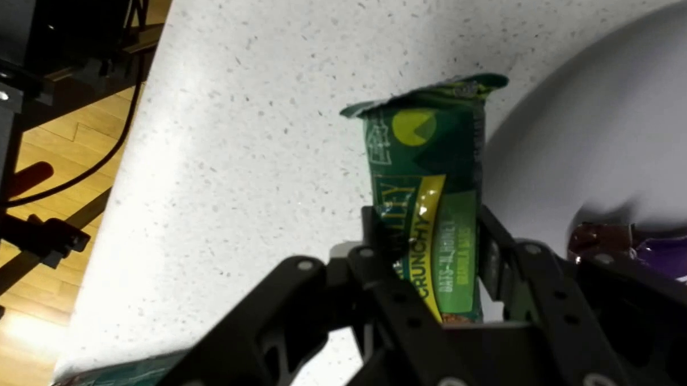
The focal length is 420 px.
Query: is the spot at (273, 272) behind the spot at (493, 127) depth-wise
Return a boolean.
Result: false
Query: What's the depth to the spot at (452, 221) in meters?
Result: about 0.148m
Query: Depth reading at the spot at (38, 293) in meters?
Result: about 1.361m
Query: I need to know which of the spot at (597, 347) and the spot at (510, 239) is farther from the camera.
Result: the spot at (510, 239)
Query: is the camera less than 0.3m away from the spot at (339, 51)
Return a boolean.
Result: true
